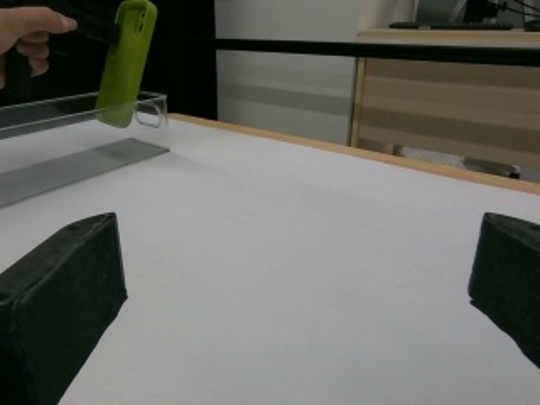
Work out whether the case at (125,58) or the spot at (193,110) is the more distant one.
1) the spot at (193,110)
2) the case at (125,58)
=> 1)
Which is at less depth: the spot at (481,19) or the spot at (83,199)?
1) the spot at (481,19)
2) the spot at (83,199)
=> 2)
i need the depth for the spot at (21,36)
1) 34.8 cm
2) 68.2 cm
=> 1)
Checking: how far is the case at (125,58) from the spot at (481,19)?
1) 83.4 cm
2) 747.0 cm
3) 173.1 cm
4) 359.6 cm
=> 3)
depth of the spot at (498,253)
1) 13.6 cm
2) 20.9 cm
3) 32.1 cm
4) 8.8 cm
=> 4)
